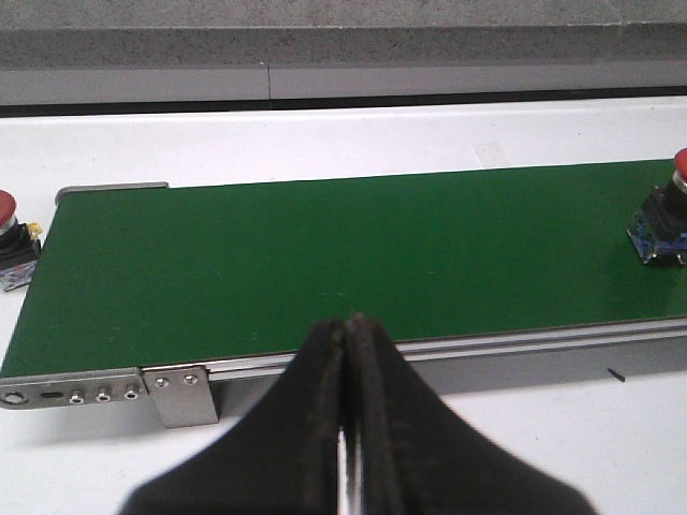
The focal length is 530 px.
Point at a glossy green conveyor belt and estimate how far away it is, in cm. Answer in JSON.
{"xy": [185, 274], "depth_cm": 33.7}
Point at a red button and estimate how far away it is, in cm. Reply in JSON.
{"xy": [8, 204], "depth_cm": 36.7}
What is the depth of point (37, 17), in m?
0.506
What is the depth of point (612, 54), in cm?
57.9
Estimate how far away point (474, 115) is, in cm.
59.2
